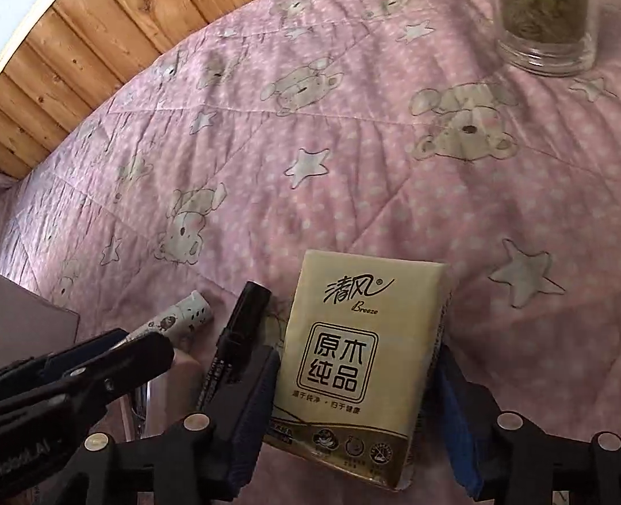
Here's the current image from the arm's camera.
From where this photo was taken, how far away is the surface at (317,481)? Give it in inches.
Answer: It's about 4.6 inches away.
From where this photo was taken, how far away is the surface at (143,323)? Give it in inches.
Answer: It's about 7.9 inches away.
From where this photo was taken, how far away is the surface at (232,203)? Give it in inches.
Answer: It's about 8.2 inches away.
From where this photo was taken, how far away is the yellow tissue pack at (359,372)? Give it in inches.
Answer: It's about 4.0 inches away.
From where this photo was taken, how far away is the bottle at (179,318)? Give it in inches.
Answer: It's about 6.7 inches away.
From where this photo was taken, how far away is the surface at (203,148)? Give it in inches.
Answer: It's about 10.0 inches away.
